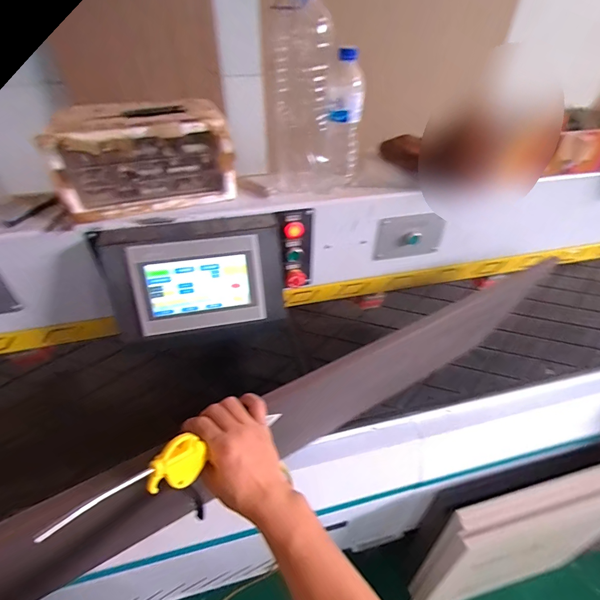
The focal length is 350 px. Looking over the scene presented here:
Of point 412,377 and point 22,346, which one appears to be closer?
point 22,346

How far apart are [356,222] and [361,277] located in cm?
13.6

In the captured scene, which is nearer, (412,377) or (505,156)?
(505,156)

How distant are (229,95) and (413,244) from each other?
4.543ft

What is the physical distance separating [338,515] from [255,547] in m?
0.271

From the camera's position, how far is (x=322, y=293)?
30.61 inches

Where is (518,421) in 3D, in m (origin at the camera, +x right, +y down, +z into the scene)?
(0.563, 0.314, 0.897)

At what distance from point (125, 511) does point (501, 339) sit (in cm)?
100.1

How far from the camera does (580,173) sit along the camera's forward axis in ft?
2.426

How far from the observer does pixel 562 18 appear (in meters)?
0.787

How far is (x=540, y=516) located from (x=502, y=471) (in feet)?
0.381

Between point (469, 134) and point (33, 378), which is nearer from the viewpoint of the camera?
point (469, 134)

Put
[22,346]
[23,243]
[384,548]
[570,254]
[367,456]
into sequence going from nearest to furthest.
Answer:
[23,243] < [22,346] < [367,456] < [570,254] < [384,548]

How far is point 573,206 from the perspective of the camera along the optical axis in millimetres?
799

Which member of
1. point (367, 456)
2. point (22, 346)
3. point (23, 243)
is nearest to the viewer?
point (23, 243)

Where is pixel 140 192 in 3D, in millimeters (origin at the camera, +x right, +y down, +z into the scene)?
(-267, -179, 583)

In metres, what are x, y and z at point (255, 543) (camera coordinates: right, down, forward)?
(-0.121, 0.664, 0.952)

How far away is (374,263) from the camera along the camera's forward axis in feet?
2.485

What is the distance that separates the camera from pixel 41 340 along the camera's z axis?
66.4 centimetres

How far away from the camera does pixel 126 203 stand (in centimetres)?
58.1

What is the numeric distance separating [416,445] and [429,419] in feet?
0.232

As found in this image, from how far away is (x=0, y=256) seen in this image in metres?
0.551

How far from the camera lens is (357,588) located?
1.093 feet
